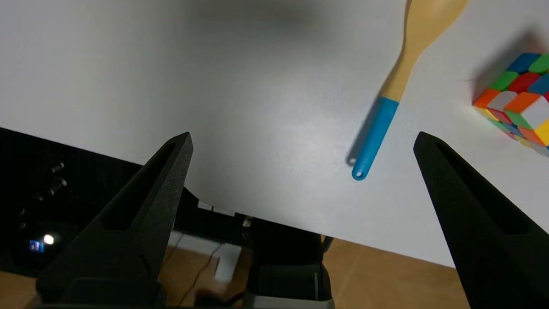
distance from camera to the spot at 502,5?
22.6 cm.
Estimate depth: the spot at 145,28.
24.1 cm.
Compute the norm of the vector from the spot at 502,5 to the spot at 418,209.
19.3 cm.
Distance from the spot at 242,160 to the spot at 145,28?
14.1 cm.
